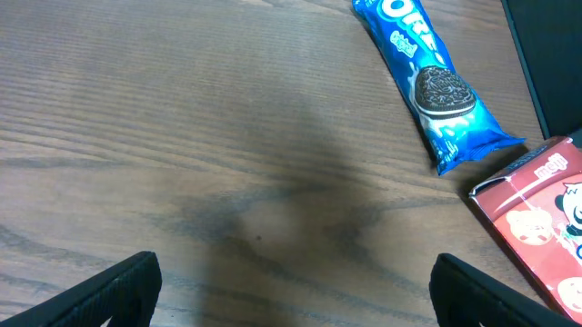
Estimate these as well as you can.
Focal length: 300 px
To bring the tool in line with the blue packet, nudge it right.
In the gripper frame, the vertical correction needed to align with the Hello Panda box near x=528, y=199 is 24 mm down.
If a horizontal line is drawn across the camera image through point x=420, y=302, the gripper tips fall above it.
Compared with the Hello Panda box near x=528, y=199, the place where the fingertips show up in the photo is lower.
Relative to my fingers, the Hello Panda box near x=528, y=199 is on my right.
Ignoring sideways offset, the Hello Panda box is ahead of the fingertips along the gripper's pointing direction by 77 mm.
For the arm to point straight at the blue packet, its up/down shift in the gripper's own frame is 7 mm up.
